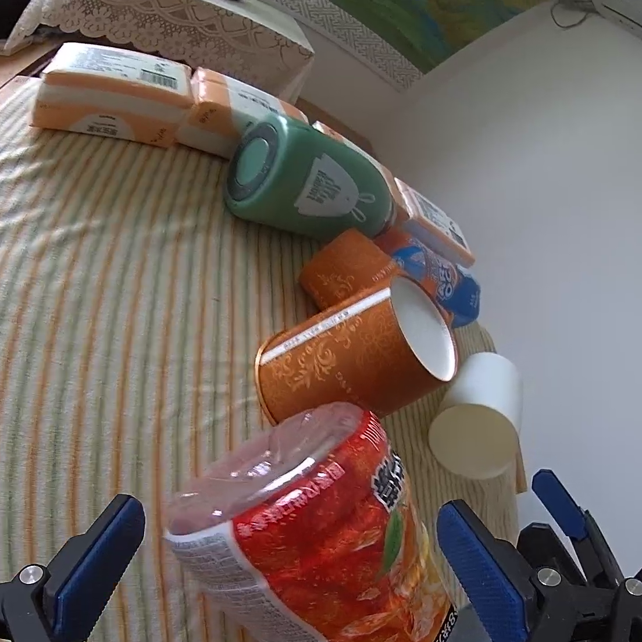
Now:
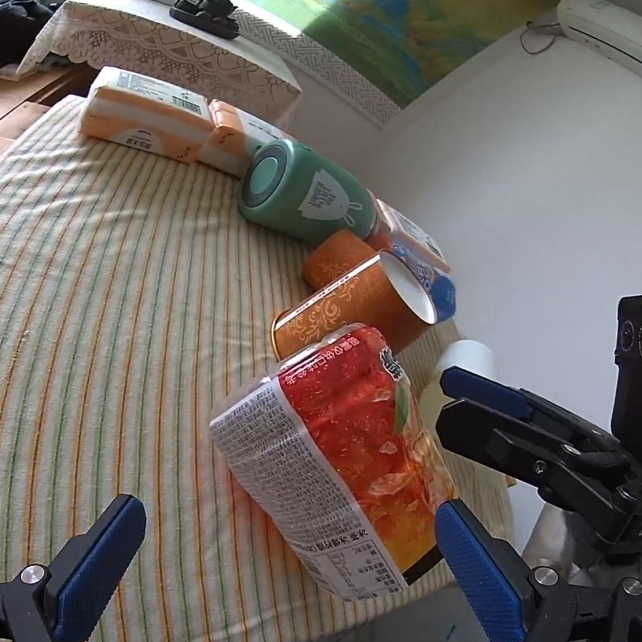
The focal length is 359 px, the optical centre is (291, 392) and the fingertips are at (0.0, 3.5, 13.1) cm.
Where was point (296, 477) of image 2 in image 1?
[258, 617]
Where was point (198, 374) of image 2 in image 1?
[161, 439]
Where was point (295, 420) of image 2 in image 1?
[253, 573]
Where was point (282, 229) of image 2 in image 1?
[278, 226]
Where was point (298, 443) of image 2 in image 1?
[257, 594]
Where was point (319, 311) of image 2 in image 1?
[310, 354]
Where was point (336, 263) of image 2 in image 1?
[340, 275]
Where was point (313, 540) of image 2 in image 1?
out of view
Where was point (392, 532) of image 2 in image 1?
out of view
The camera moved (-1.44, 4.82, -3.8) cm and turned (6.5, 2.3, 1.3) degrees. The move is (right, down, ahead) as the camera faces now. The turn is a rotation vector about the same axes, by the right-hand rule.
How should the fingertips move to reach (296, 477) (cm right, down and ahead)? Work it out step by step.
In image 1: (258, 617)
Lens distortion: too large to triangulate
Estimated depth: about 12.6 cm
Right of the camera = (x - centre x) * depth / focal length = (296 - 291) * 12.6 / 359 = 0.2 cm
Down from the camera = (y - centre y) * depth / focal length = (477 - 392) * 12.6 / 359 = 3.0 cm
Offset = (right, down, depth) - fingertips = (0.2, 3.0, 12.6) - (0.0, 3.5, 13.1) = (0.2, -0.5, -0.5) cm
Is that point where the fingertips would close? yes
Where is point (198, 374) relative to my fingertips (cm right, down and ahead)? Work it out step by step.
In image 1: (161, 439)
Lens distortion: small
Corrected for the turn = (161, 439) rotated by (-6.5, -2.3, -1.3) degrees = (143, 486)
Disparity in y = 486 - 374 = 112 px
Pixels from centre = 486 - 392 = 94 px
Depth = (focal length * move down - pixels from centre * move ahead) / disparity = (359 * 4.82 - 94 * (-3.8)) / 112 = (1730.38 - (-357.2)) / 112 = 2087.58 / 112 = 18.6 cm
Right of the camera: about -5.0 cm
Down from the camera: about -1.0 cm
Offset = (right, down, depth) - fingertips = (-5.0, -1.0, 18.6) - (0.0, 3.5, 13.1) = (-5.0, -4.5, 5.5) cm
Is that point where the fingertips would close? no
